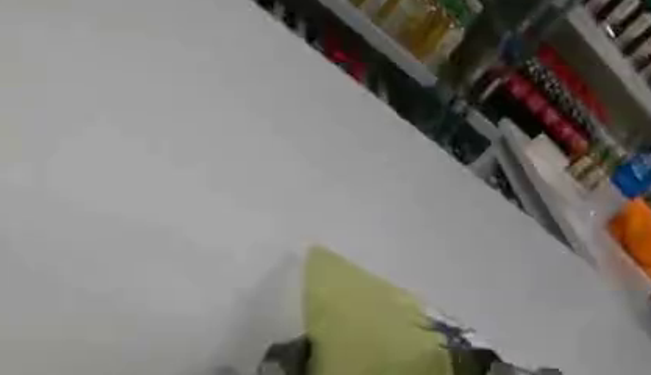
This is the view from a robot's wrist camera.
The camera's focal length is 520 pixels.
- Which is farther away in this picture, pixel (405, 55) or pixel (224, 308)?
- pixel (405, 55)
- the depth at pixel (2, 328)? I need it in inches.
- about 6.2 inches
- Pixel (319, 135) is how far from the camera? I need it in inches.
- about 15.4 inches
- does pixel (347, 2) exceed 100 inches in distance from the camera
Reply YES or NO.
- NO
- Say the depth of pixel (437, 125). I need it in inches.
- about 53.1 inches
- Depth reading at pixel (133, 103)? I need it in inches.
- about 10.9 inches
